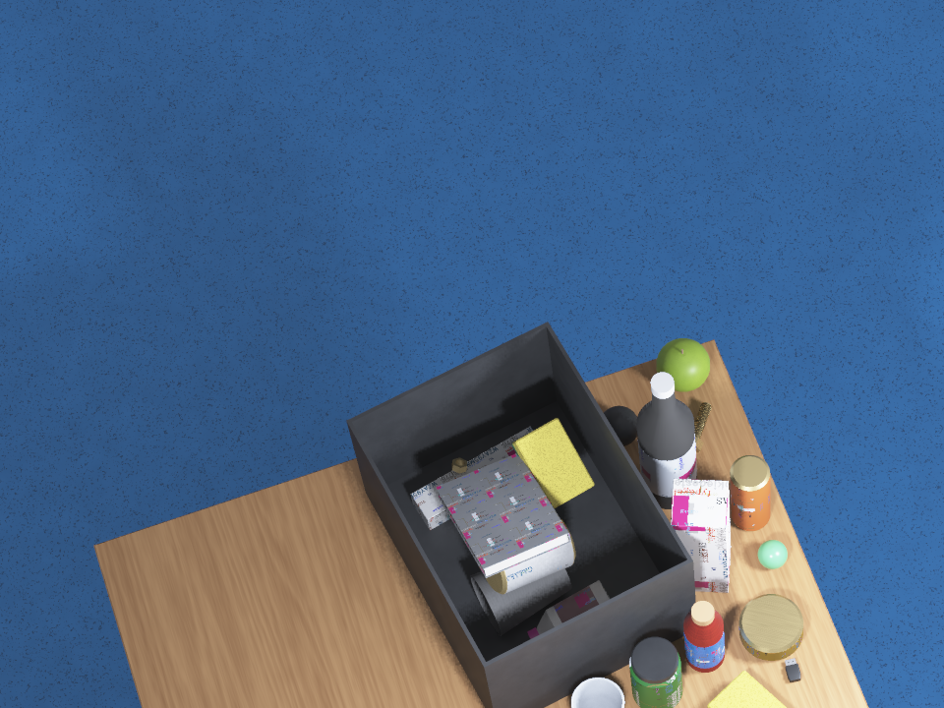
Along the camera's viewing axis, the can at pixel (750, 493) is 4.2 meters out.
The distance of the sponge at pixel (554, 462) from the jar at pixel (656, 674) is about 0.3 meters.
The jar at pixel (656, 674) is at a depth of 4.1 meters.
